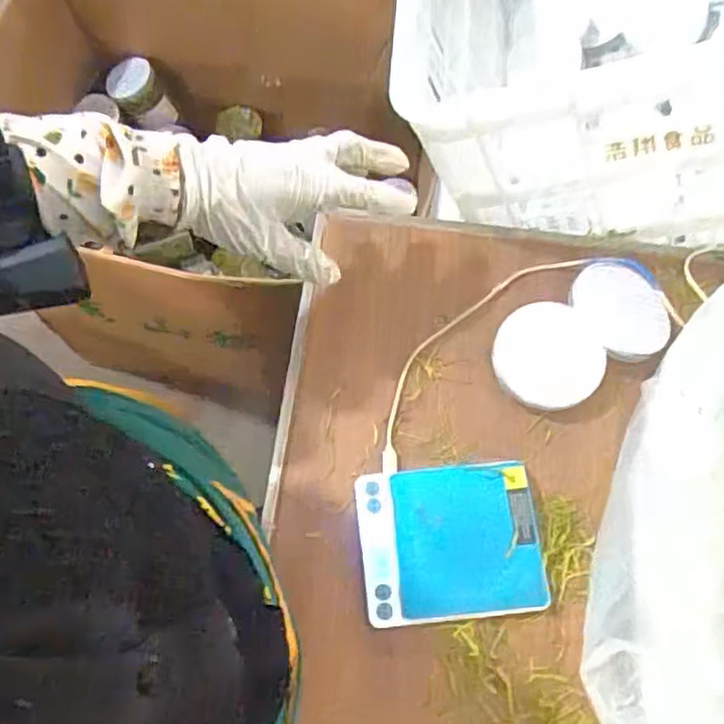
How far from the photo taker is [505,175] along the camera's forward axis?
540mm

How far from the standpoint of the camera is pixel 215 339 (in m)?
1.030

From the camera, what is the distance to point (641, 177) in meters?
0.539

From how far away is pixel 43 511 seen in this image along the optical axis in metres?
0.276

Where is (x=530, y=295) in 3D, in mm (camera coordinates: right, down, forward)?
(138, -54, 555)

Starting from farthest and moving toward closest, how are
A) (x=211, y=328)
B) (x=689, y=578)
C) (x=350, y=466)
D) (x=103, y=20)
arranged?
(x=103, y=20)
(x=211, y=328)
(x=350, y=466)
(x=689, y=578)

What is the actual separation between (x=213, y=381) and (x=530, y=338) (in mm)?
780

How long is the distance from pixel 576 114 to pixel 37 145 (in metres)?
0.343

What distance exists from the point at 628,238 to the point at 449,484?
0.917 ft

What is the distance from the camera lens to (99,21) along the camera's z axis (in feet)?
4.036

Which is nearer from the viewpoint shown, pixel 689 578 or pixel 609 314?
pixel 689 578

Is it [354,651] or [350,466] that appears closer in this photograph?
[354,651]

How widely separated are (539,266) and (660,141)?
0.132 metres

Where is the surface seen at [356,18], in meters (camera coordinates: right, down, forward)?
(-0.009, -0.509, 1.008)

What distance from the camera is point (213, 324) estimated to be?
0.979 metres

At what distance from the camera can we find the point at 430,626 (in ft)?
1.537

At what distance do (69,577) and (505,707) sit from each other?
312mm

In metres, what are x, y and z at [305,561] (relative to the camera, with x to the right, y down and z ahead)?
(-0.041, 0.144, 0.491)

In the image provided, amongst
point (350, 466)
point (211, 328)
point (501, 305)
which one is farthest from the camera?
point (211, 328)

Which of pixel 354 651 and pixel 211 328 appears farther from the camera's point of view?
pixel 211 328

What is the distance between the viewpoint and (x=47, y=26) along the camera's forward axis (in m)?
1.269

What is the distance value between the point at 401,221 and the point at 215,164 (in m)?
0.221

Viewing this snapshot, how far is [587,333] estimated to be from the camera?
1.754ft
